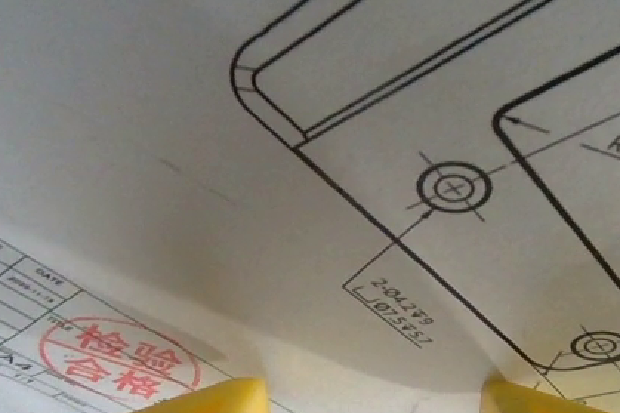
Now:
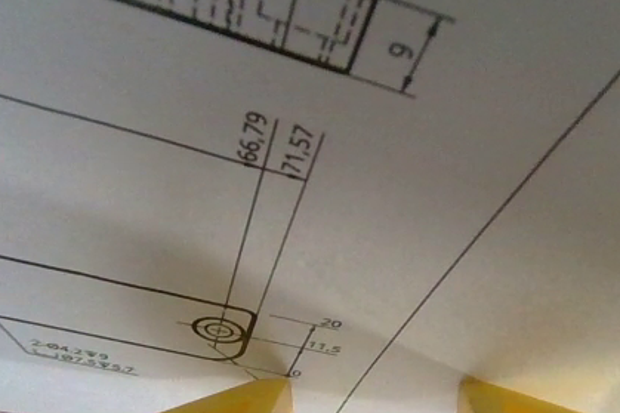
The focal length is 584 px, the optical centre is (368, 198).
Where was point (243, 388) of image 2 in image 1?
on the gripper
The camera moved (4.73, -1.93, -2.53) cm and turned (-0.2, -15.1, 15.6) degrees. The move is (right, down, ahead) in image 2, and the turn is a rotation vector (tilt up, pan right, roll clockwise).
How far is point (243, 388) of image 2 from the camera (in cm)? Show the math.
Same point in image 1: it moves with the camera, so can't triangulate
Depth by eye ≈ 8.4 cm
